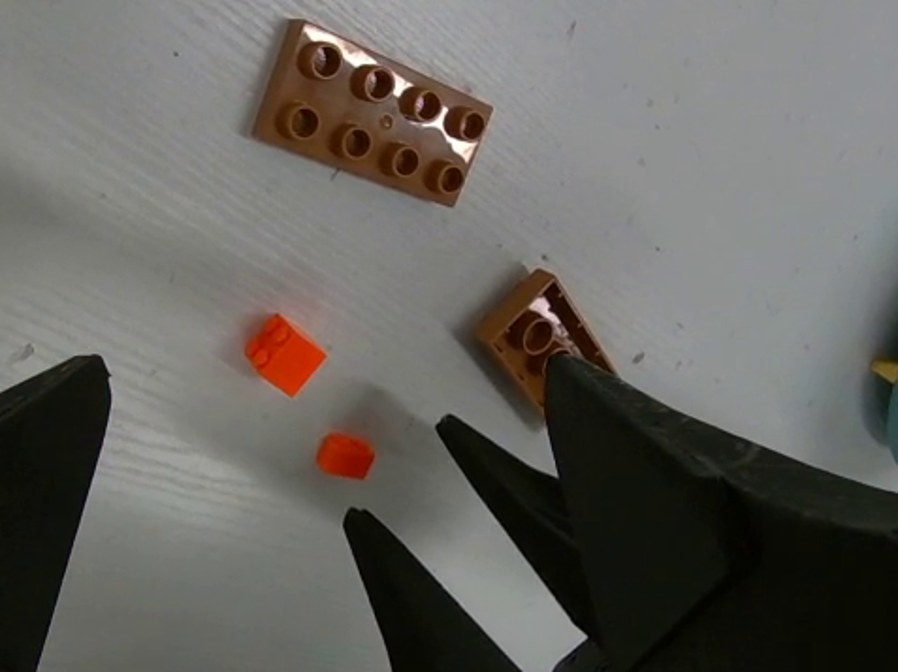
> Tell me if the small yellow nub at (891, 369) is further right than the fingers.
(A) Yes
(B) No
(A)
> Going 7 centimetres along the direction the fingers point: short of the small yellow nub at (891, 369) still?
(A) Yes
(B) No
(A)
